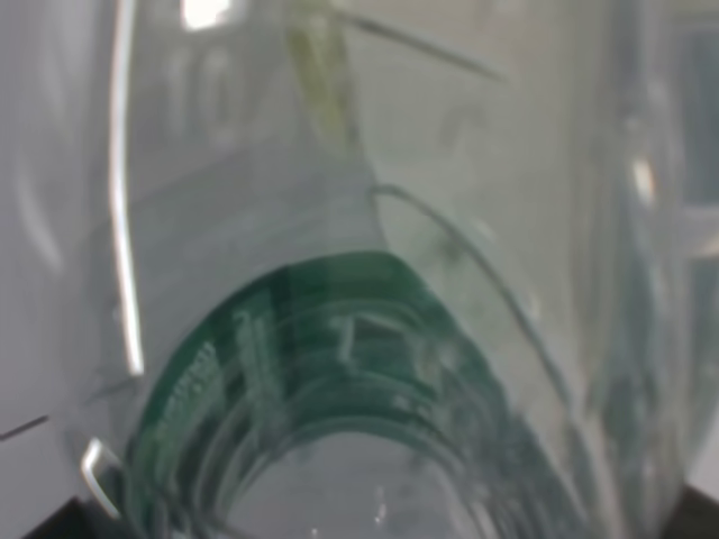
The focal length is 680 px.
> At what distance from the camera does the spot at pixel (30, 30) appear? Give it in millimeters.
About 310 mm.
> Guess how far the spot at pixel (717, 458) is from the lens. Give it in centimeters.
The camera is 28.4 cm from the spot at pixel (717, 458).
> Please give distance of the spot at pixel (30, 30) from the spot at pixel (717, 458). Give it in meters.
It's about 0.349 m.
